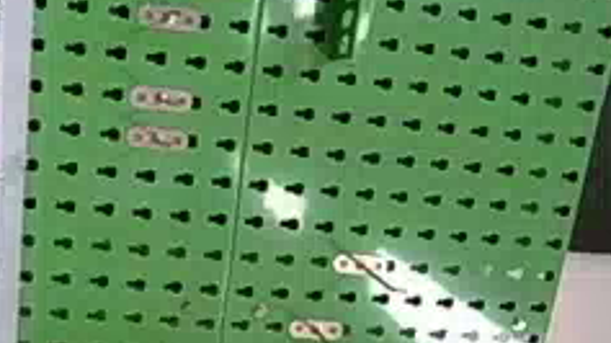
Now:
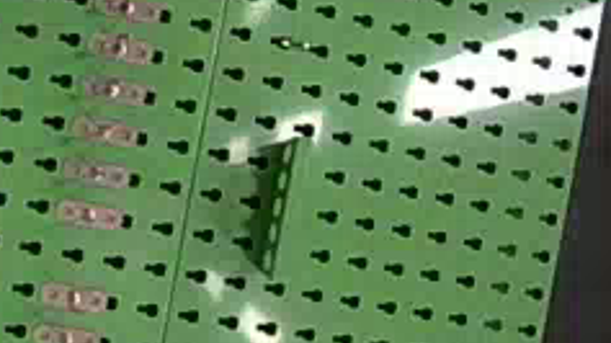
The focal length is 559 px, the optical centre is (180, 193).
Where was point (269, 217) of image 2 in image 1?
[342, 6]
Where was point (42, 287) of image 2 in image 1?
[130, 91]
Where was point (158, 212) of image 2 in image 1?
[234, 8]
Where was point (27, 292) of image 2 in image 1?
[116, 97]
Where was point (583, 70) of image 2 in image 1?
out of view
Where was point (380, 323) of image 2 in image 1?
[447, 106]
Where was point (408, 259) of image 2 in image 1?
[475, 42]
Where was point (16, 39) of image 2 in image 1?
out of view
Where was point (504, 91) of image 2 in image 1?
out of view
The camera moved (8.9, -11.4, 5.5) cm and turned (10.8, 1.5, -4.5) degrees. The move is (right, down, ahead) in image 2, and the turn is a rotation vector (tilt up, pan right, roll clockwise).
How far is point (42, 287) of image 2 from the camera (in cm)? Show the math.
In image 1: (130, 91)
Lens distortion: small
Without the rotation = (130, 91) rotated by (-10.8, -1.5, 4.5) degrees = (120, 193)
Disparity in y = 193 - 287 = -94 px
Pixels from centre = 193 - 193 = 0 px
Depth = (focal length * move down - pixels from centre * move ahead) / disparity = (559 * (-11.4) - 0 * 5.5) / (-94) = (-6372.6 - 0) / (-94) = -6372.6 / (-94) = 67.8 cm
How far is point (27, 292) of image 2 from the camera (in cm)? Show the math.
In image 1: (116, 97)
Lens distortion: small
Without the rotation = (116, 97) rotated by (-10.8, -1.5, 4.5) degrees = (106, 198)
Disparity in y = 198 - 292 = -94 px
Pixels from centre = 198 - 193 = 5 px
Depth = (focal length * move down - pixels from centre * move ahead) / disparity = (559 * (-11.4) - 5 * 5.5) / (-94) = (-6372.6 - 27.5) / (-94) = -6400.1 / (-94) = 68.1 cm
